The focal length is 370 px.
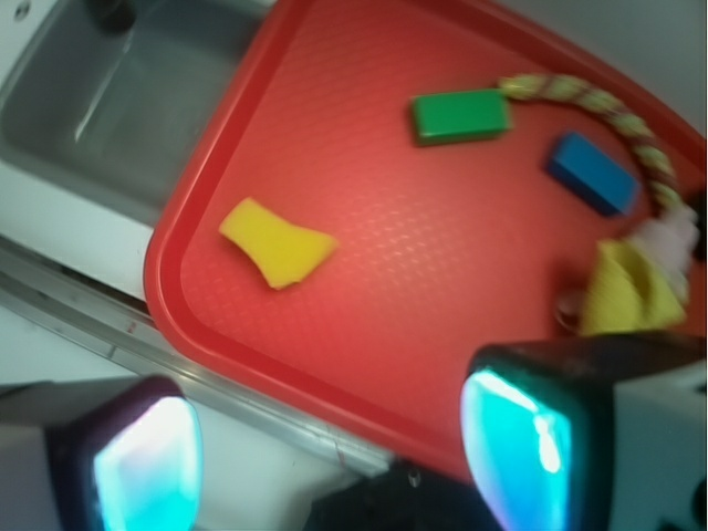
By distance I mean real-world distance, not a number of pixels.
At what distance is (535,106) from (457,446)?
0.762ft

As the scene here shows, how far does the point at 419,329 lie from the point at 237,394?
117 mm

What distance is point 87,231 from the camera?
0.710 ft

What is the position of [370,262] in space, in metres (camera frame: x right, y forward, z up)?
(0.021, 0.227, 0.005)

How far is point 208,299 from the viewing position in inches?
8.57

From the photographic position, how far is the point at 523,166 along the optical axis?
0.24m

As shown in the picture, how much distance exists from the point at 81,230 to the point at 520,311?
281mm

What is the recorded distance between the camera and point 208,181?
21.8cm

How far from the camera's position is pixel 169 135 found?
0.747 ft

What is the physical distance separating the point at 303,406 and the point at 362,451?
48 millimetres

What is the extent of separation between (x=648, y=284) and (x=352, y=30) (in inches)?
9.48

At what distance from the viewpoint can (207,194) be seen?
0.22 metres

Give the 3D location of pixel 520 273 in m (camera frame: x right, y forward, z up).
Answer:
(0.120, 0.235, -0.002)

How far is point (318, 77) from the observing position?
0.774 ft

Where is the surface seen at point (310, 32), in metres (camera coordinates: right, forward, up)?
(-0.017, 0.238, 0.160)

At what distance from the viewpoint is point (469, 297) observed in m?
0.23

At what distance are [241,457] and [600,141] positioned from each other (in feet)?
1.06

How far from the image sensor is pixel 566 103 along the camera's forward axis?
24.7 centimetres
